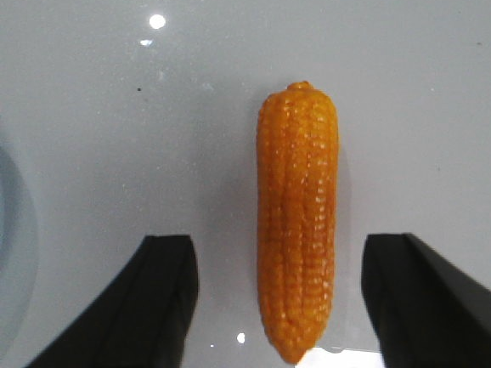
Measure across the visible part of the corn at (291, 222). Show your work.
Physical size ~ 3.8 cm
Edges: (257, 222), (335, 222)
Size in the image = 335 - 257 = 78 px
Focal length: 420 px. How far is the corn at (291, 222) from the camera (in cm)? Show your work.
Distance = focal length * physical size / size in the image = 420 * 3.8 / 78 = 20.5 cm
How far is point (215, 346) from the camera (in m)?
0.228
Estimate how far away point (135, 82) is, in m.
0.257
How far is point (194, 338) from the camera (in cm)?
22.9
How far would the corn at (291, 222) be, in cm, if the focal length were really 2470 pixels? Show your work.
Distance = focal length * physical size / size in the image = 2470 * 3.8 / 78 = 120.3 cm
